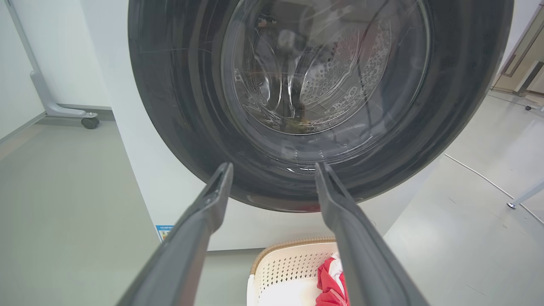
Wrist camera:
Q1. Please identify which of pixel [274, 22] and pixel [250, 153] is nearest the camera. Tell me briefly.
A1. Pixel [274, 22], I think.

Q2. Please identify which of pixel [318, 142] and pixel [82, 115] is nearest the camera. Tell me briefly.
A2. Pixel [318, 142], I think.

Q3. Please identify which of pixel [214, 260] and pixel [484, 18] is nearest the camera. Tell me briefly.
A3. Pixel [484, 18], I think.

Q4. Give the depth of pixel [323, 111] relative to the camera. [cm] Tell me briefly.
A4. Roughly 38.1 centimeters from the viewpoint.

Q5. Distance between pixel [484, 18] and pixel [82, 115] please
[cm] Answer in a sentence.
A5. The distance is about 122.1 centimeters.

